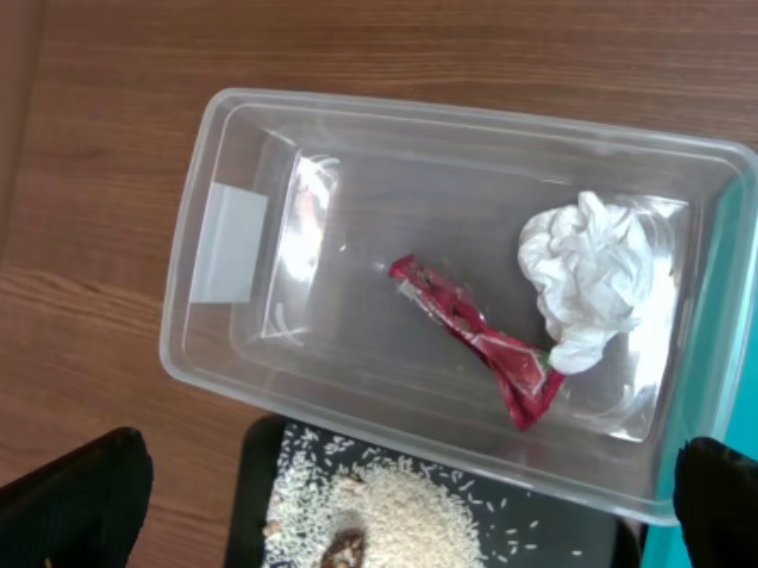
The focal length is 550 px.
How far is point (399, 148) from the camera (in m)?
0.402
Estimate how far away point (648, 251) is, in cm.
32.6
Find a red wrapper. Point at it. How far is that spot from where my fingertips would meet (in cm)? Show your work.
Where the fingertips would meet: pixel (410, 459), depth: about 9.5 cm
Red wrapper: pixel (528, 380), depth: about 35.5 cm
Forward = object depth - fingertip depth = 35.5 - 9.5 = 26.0 cm
Right of the fingertips: about 7.3 cm
Down from the fingertips: about 4.1 cm
Total distance = sqrt(forward^2 + right^2 + down^2) = sqrt(26.0^2 + 7.3^2 + 4.1^2) = 27.3 cm
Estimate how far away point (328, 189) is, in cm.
42.9
